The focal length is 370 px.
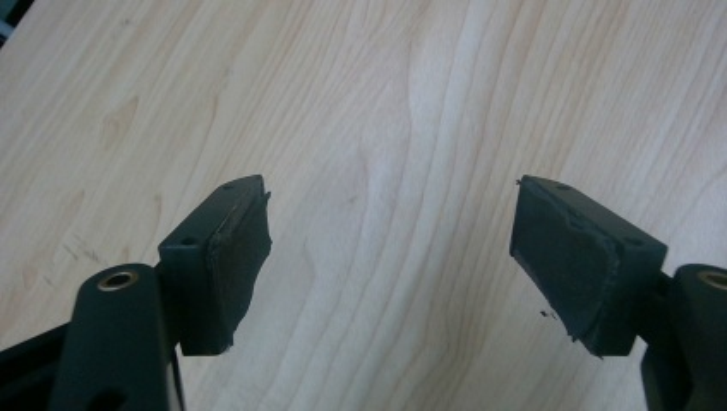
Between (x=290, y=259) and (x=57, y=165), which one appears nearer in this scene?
(x=290, y=259)

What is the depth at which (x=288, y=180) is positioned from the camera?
182 millimetres

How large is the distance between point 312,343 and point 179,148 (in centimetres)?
13.5

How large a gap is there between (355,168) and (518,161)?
7.0 cm

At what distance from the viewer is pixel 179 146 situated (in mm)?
212

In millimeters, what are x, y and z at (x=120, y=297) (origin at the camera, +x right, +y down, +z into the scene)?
(-42, 16, 64)

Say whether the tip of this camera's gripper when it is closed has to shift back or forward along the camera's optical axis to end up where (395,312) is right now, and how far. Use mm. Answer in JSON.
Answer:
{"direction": "forward", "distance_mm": 37}

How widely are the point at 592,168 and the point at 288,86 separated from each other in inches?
5.87

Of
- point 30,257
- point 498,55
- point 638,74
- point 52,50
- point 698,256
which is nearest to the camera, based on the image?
point 698,256

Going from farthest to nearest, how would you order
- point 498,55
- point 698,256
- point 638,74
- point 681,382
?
point 498,55, point 638,74, point 698,256, point 681,382

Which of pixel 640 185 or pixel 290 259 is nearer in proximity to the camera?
pixel 640 185

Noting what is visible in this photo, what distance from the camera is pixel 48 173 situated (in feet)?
0.793

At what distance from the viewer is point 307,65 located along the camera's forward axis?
0.200 metres

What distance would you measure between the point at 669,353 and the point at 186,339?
0.292 feet

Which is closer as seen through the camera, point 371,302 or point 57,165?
point 371,302

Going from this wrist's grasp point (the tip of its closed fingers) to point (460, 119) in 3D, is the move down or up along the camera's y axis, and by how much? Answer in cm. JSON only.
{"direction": "up", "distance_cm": 4.5}

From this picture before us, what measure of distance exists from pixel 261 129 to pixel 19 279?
0.578 feet

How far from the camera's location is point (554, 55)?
15.9cm

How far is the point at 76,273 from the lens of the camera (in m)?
0.208

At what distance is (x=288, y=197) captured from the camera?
0.588ft

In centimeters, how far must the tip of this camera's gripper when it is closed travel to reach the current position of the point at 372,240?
4.9

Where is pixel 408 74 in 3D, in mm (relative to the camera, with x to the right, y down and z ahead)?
(23, -63, 179)

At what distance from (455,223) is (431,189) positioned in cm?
1.8

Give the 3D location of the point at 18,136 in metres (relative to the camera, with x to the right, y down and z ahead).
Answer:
(-0.247, -0.050, 0.265)

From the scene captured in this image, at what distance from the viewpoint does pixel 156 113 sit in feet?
0.741

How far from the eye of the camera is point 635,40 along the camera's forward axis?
151 mm

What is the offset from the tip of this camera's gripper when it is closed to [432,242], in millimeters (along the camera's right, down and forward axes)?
(18, 9, 40)
